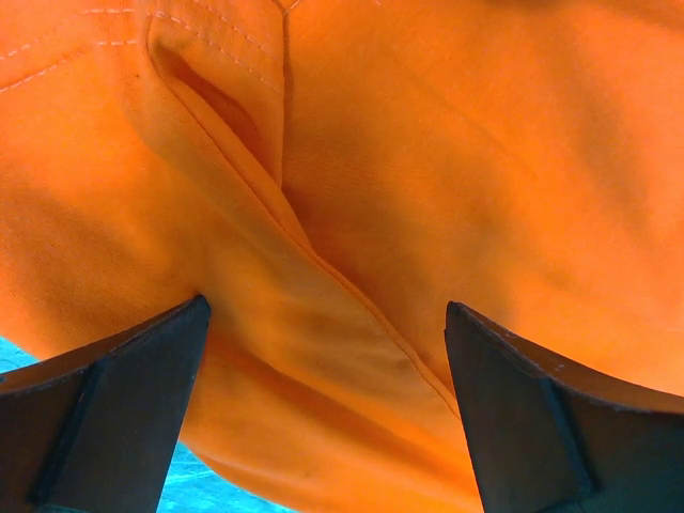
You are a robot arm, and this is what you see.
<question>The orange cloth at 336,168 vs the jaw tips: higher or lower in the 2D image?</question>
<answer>Higher.</answer>
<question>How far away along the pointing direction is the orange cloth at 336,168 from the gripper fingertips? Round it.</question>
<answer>~2 centimetres.</answer>
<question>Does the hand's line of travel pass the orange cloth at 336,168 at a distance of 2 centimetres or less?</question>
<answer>No.</answer>
